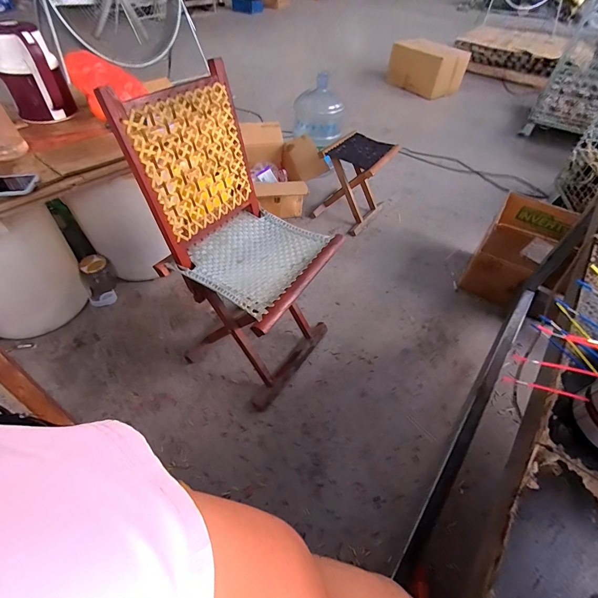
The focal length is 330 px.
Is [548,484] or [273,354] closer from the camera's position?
[548,484]

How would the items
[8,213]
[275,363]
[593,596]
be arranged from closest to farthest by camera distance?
[593,596] < [8,213] < [275,363]

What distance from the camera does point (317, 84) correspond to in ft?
5.161

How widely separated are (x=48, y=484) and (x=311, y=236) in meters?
0.785

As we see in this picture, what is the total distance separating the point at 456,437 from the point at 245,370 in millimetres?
635

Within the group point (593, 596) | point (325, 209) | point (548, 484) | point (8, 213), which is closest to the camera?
point (593, 596)

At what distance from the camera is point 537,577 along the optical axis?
301 mm

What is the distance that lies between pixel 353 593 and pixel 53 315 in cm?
123.4

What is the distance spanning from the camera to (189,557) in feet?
0.490

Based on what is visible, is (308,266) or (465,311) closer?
(308,266)

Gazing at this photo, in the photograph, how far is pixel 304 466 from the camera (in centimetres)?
86.1

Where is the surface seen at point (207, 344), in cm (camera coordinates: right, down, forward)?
(-30.4, 15.1, 108.4)

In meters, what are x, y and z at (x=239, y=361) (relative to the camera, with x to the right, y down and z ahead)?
(-0.198, 0.207, 1.080)

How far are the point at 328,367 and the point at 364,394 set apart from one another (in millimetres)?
143

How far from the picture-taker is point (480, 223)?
5.096ft

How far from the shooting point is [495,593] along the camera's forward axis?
0.957 feet

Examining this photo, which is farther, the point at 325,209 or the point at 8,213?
the point at 325,209

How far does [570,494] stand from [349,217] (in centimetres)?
136.1

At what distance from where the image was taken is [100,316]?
1.172m

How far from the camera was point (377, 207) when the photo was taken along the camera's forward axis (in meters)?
1.634

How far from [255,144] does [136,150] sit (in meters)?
1.238

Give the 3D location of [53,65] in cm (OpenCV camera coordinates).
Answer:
(-80.4, -76.5, 106.8)

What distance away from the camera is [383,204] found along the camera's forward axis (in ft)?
5.459
